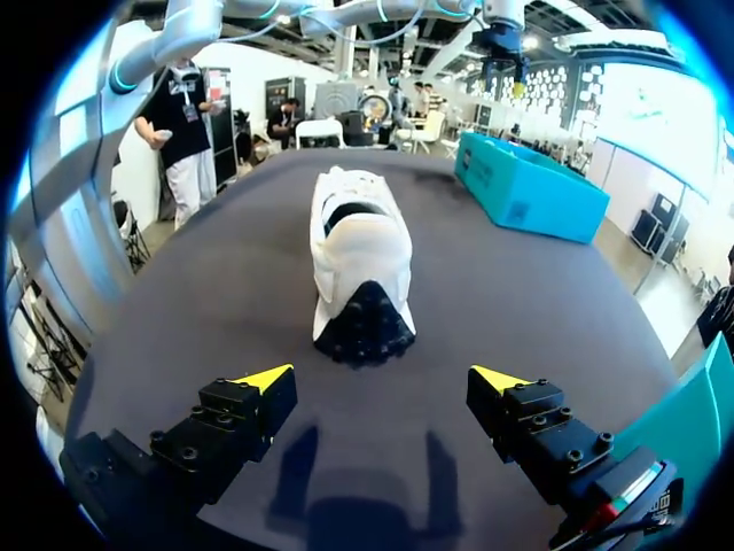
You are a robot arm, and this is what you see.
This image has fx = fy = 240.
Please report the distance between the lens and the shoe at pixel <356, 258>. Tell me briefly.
About 0.15 meters from the camera.
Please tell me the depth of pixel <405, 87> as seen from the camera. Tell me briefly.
About 3.68 meters.
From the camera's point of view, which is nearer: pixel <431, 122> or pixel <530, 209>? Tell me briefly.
Pixel <530, 209> is in front.
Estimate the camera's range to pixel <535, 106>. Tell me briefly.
3.76 meters.
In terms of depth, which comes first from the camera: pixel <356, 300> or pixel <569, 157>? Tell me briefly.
It's pixel <356, 300>.
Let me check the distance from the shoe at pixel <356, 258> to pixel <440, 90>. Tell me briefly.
That's roughly 6.28 meters.
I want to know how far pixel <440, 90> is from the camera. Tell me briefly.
Approximately 4.27 meters.
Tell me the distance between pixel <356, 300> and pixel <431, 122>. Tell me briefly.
Roughly 3.07 meters.
